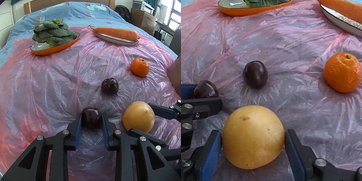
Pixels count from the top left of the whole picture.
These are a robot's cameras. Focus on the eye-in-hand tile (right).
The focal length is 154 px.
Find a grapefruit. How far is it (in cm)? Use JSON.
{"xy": [253, 137], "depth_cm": 10.2}
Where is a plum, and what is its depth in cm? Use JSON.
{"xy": [205, 89], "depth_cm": 14.7}
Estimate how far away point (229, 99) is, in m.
0.155
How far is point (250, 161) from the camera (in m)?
0.102
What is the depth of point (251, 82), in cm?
15.6
